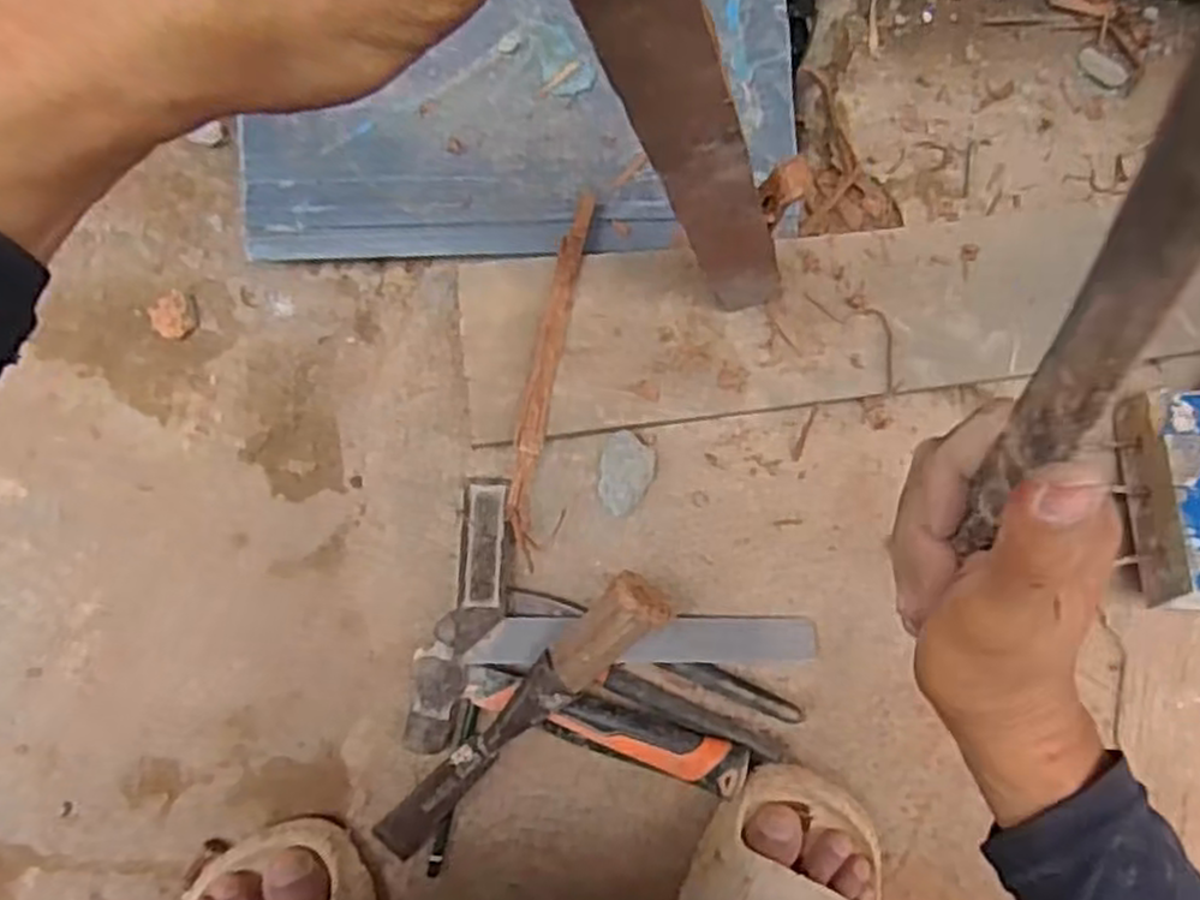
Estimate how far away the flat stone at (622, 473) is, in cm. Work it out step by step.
Endpoints: (625, 430), (625, 516)
Physical size: about 5.3 cm
Size in pixels = 516 - 430 = 86 px
Focal length: about 890 px
Distance = focal length * physical size / size in pixels = 890 * 5.3 / 86 = 54.8 cm
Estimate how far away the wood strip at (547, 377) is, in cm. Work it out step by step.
Endpoints: (582, 194), (517, 552)
Physical size: about 21.8 cm
Size in pixels = sqrt((582 - 517)^2 + (552 - 194)^2) = 364 px
Distance = focal length * physical size / size in pixels = 890 * 21.8 / 364 = 53.3 cm
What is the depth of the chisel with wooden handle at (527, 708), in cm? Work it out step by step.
Endpoints: (654, 585), (388, 851)
Physical size: about 22.0 cm
Size in pixels = sqrt((654 - 388)^2 + (851 - 585)^2) = 376 px
Distance = focal length * physical size / size in pixels = 890 * 22.0 / 376 = 52.1 cm
